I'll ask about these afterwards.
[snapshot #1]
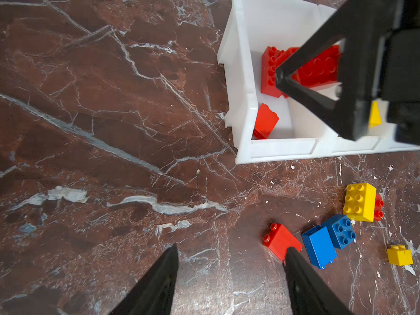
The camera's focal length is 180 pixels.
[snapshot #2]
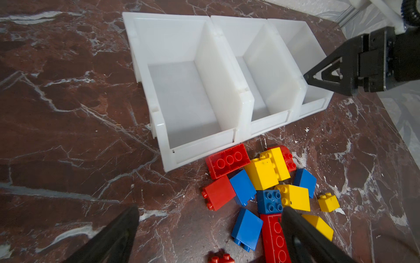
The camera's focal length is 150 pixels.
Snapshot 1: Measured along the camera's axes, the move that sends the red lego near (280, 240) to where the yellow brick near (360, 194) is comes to 0.131 metres to the right, 0.043 metres up and 0.046 metres forward.
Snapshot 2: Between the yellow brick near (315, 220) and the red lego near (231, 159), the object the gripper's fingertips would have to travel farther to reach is the yellow brick.
